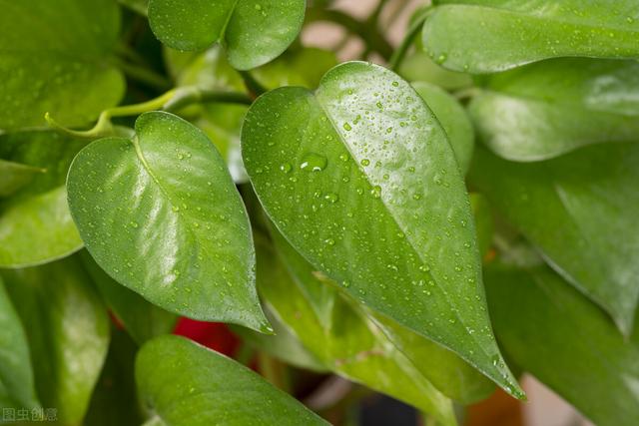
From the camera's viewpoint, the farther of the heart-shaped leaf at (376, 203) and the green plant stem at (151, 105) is the green plant stem.
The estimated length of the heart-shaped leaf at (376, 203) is 4 inches.
